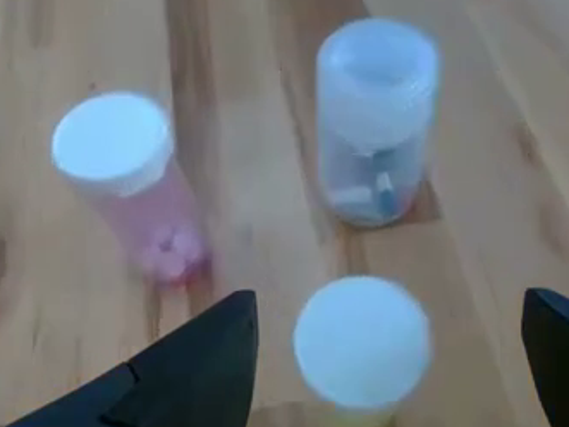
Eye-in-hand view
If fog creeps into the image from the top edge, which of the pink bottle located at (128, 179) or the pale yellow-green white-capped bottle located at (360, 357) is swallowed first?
the pink bottle
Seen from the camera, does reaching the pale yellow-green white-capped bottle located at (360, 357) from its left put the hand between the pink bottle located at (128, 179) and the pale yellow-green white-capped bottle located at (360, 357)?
yes
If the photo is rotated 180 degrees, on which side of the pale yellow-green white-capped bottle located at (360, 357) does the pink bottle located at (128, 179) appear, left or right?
right
